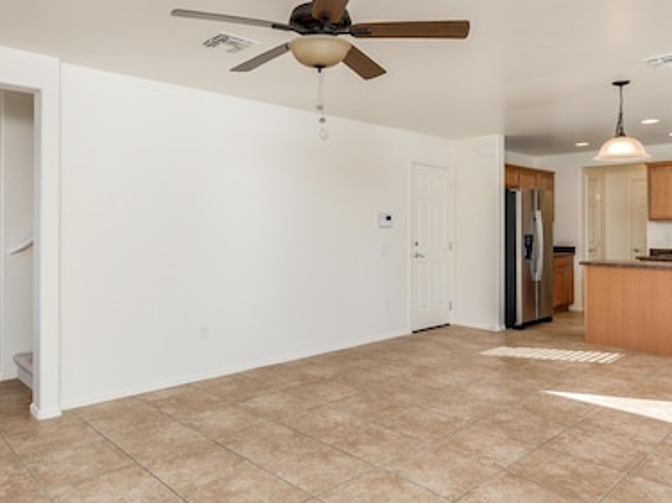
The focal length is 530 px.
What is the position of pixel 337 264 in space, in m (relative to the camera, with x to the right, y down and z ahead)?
(0.02, 0.12, 5.82)

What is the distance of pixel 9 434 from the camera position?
3.49 meters

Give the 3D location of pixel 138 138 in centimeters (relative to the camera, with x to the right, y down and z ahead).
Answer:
(-159, -92, 419)

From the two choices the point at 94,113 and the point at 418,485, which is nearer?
the point at 418,485

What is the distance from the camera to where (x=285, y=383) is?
4.60 m

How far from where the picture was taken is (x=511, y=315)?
7.11 meters

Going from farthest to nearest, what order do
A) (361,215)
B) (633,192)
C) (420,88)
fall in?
(633,192)
(361,215)
(420,88)

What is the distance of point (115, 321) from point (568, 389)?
369cm

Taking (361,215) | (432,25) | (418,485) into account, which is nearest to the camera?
(432,25)

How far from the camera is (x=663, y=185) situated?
741cm

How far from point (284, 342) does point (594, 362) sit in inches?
120

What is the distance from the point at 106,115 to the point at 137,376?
2.08 metres

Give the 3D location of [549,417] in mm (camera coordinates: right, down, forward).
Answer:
(1486, 1152, 3819)

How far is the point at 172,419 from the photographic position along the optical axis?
3764 millimetres

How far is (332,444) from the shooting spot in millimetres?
3354

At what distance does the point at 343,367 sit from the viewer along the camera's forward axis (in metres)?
5.14

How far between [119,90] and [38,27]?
987 millimetres

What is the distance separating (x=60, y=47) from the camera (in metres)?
3.42

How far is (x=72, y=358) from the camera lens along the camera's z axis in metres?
3.95

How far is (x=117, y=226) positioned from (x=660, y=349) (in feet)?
17.9

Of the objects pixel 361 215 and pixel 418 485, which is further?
pixel 361 215

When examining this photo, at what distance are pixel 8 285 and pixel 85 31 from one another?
2687 millimetres
